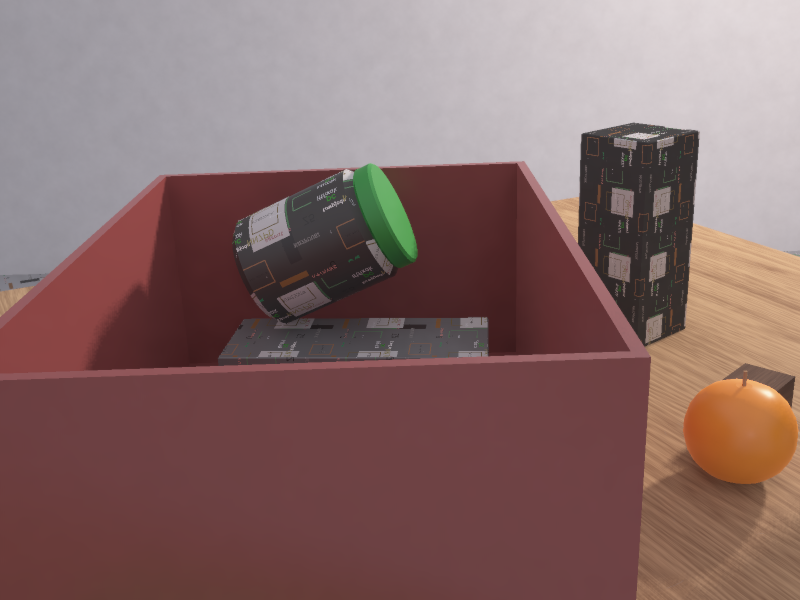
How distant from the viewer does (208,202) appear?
2.486 ft

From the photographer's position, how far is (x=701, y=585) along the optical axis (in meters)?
0.505

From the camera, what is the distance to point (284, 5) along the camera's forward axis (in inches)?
119.42

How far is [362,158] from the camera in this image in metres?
3.204

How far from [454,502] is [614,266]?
0.448m

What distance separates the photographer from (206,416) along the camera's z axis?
1.269 ft

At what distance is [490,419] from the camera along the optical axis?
388mm

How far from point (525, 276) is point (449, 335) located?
0.092 m

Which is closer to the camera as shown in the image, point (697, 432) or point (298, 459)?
point (298, 459)

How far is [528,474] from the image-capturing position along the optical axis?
0.397 metres

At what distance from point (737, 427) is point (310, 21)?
272.4 cm

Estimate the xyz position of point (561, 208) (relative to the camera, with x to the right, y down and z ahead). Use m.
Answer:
(0.224, -0.127, 1.273)

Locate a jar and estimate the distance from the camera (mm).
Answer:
(323, 243), 644 mm

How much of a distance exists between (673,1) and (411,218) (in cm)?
258.0

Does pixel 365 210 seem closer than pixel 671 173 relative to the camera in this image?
Yes

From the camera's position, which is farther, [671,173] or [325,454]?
[671,173]

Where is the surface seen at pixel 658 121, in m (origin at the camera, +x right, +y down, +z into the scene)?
(0.884, -0.611, 3.143)

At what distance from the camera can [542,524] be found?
406 millimetres
